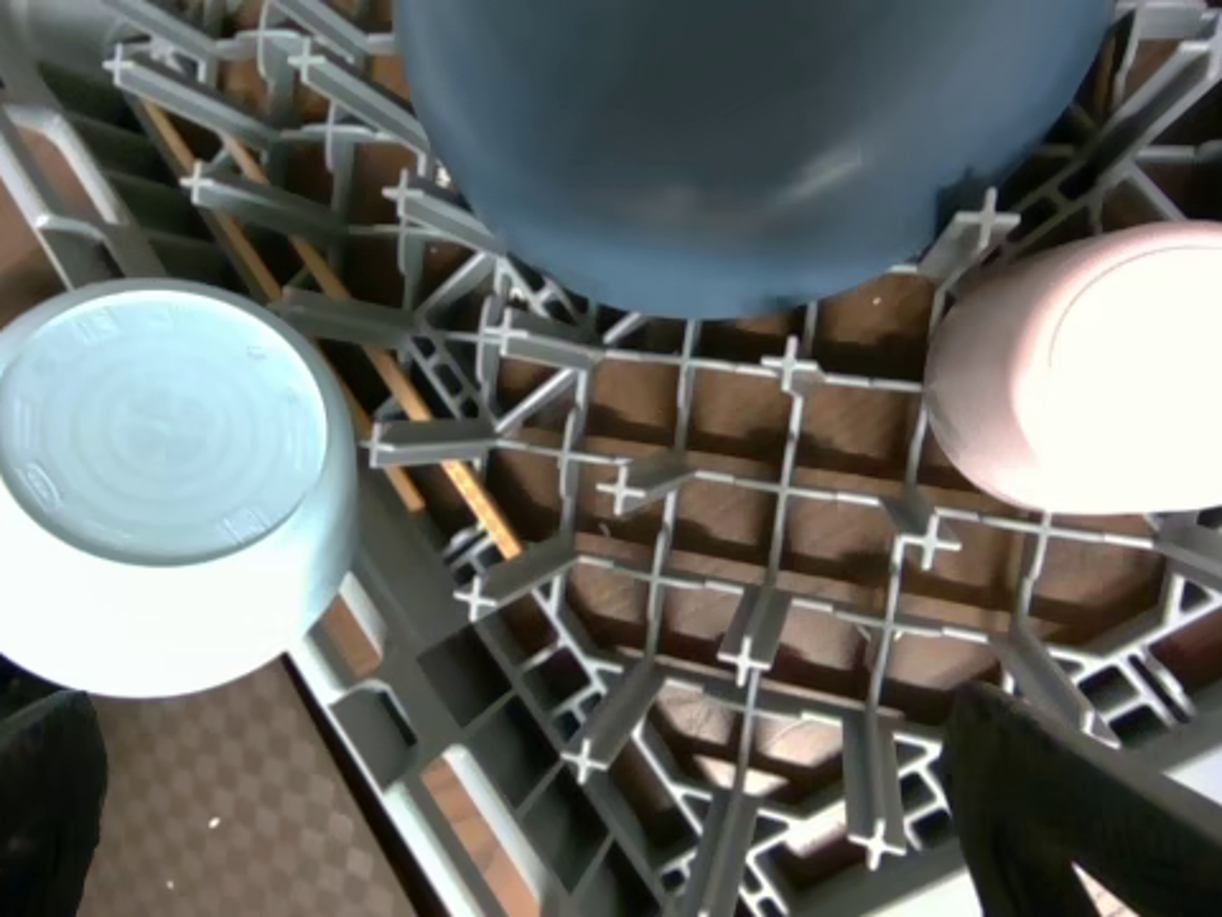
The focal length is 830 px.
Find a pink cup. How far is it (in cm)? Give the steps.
Location: (1118, 360)
Opposite edges: (1135, 227), (1135, 513)
Size in pixels = 513 − 227 = 286 px
True size ≈ 5.7 cm
Distance = focal length × true size ÷ size in pixels = 830 × 5.7 ÷ 286 = 16.5 cm
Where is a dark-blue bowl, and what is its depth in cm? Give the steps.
Location: (737, 128)
Opposite edges: (441, 159), (1019, 159)
Size in pixels = 1019 − 441 = 578 px
True size ≈ 14.9 cm
Distance = focal length × true size ÷ size in pixels = 830 × 14.9 ÷ 578 = 21.4 cm
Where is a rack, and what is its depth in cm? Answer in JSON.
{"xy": [737, 587], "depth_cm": 28.8}
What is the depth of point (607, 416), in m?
0.311
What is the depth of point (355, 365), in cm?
33.8
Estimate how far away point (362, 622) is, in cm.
28.3
